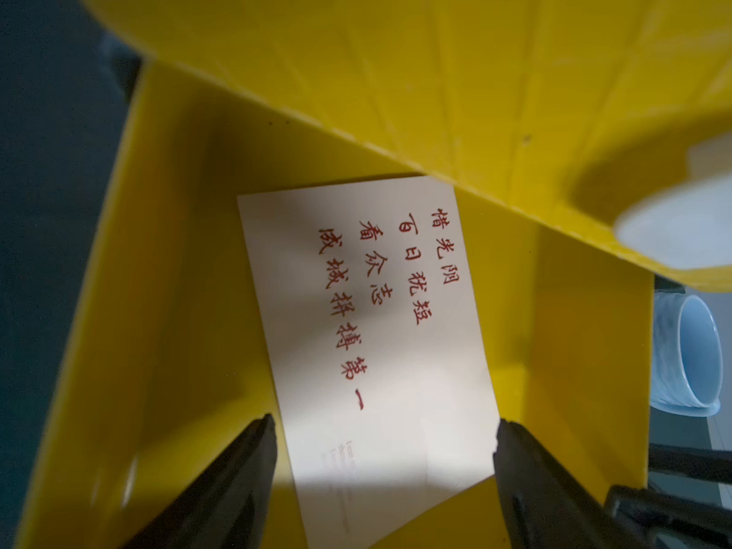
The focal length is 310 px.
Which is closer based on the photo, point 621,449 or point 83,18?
point 621,449

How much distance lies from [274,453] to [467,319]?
0.098 m

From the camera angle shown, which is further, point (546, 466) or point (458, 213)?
point (458, 213)

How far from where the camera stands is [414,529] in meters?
0.134

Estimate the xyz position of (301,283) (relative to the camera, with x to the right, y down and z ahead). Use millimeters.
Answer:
(-25, 3, 121)

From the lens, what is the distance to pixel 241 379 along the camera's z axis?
0.111m

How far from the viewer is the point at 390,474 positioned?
13.1 centimetres

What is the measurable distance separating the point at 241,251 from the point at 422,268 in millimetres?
76

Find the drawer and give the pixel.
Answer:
(180,333)

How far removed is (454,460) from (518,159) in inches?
5.26

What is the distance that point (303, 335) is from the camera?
121 millimetres

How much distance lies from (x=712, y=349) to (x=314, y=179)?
15.12 inches

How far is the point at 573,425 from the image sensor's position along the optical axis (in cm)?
13.6

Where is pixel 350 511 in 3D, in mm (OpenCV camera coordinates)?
(-6, 88, 125)

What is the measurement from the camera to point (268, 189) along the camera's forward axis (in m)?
0.118

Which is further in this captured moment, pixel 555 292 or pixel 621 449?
pixel 555 292

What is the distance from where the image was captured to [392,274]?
0.136 m

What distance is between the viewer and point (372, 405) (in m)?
0.130
